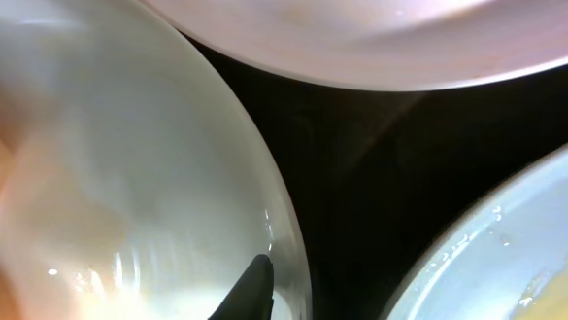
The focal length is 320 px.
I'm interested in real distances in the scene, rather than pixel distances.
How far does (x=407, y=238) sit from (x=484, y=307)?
2.7cm

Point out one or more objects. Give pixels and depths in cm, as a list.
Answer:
- tray [368, 176]: 9.2 cm

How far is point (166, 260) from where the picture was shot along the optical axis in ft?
0.359

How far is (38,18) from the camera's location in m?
0.098

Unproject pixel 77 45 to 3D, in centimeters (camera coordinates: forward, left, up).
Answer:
(9.9, 6.5, 3.6)

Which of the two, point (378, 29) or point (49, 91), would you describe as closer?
point (378, 29)

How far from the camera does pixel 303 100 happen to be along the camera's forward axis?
0.093 meters

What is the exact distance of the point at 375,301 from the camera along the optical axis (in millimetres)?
98

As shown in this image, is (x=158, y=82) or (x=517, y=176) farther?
(x=158, y=82)

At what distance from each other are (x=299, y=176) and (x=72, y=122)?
0.080 meters

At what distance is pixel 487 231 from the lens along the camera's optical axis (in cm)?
8.0

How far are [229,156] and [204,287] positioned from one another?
47 millimetres

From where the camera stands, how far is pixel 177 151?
3.96 inches

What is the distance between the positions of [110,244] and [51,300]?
0.037 metres

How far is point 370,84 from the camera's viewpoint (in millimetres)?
76

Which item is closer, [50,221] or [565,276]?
[565,276]

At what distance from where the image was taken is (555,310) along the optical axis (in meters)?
0.085

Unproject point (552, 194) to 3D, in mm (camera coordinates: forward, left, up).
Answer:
(74, -65, -8)
